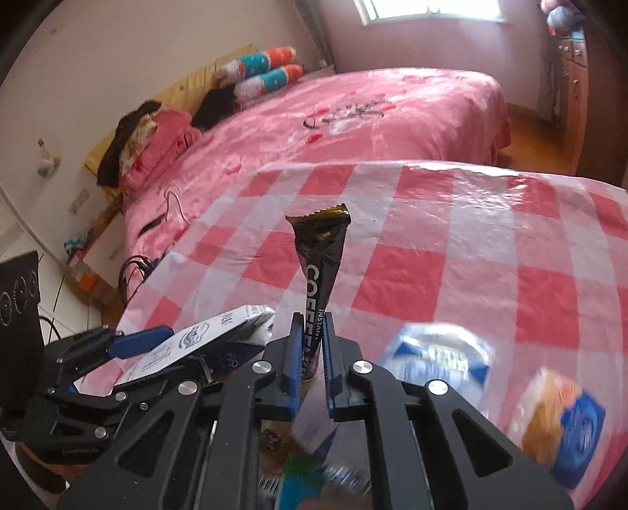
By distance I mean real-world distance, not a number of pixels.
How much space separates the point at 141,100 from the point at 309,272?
92.17 inches

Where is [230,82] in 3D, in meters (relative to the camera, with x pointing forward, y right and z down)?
(1.414, -0.663, -1.380)

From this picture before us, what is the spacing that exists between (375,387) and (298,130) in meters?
0.78

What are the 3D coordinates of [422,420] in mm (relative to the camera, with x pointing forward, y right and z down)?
(60, 34, 52)

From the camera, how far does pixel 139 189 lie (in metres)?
1.20

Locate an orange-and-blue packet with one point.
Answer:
(561,416)

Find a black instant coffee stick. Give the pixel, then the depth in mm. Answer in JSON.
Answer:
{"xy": [320, 271], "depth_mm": 114}

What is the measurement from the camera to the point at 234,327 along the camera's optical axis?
123mm

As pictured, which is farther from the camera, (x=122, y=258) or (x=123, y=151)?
(x=122, y=258)

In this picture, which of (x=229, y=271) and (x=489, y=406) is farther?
(x=229, y=271)

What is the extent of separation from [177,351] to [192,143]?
69.45 inches

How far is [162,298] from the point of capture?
0.813ft

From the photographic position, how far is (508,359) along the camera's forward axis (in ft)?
0.32

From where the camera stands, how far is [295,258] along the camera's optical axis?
20.9 centimetres

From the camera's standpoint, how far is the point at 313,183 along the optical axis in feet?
0.90

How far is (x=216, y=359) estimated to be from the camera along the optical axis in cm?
12.1

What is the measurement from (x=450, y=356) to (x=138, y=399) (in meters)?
0.17

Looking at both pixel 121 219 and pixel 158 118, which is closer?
pixel 158 118

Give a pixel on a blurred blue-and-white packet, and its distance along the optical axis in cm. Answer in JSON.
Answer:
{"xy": [440, 361], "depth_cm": 11.6}

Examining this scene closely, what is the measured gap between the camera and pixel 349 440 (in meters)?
0.10
